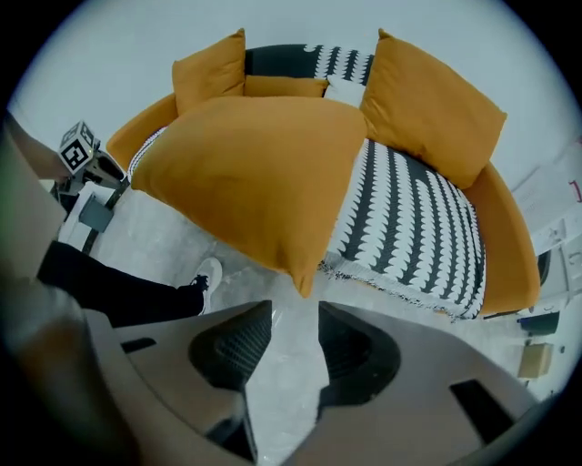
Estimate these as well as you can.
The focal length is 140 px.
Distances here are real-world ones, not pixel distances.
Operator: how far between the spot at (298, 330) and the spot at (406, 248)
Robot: roughly 49.9 centimetres
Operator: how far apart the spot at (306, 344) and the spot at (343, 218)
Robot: roughly 53.7 centimetres
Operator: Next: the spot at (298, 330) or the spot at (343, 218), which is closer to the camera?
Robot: the spot at (343, 218)
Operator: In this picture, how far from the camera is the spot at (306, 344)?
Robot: roughly 47.2 centimetres
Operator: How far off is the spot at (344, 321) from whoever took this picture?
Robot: roughly 7.1 centimetres
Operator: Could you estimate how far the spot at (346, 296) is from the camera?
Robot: roughly 52.5 centimetres
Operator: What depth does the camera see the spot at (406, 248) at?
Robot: roughly 22.2 centimetres
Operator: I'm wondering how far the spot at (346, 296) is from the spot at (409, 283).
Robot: roughly 35.0 centimetres
